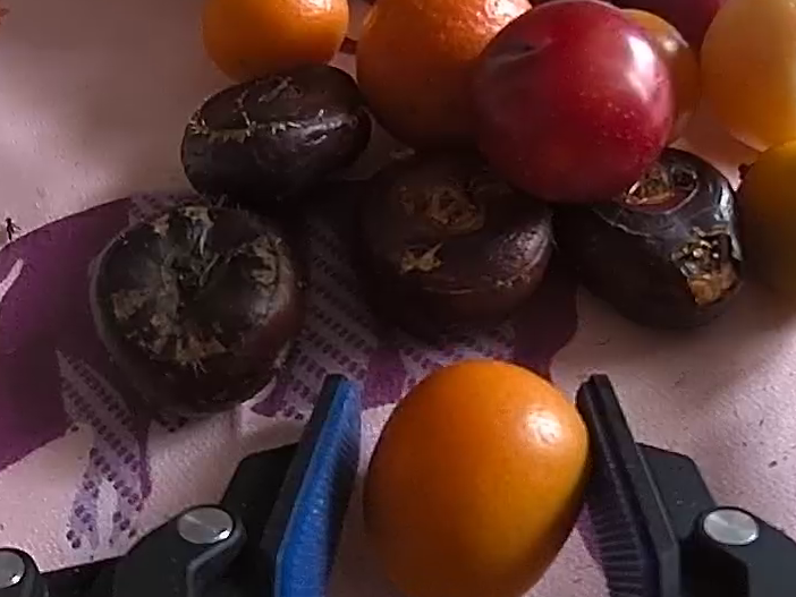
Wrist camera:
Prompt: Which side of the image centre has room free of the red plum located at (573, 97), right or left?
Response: Left

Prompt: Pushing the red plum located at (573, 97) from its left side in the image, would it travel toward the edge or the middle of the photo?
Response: The edge

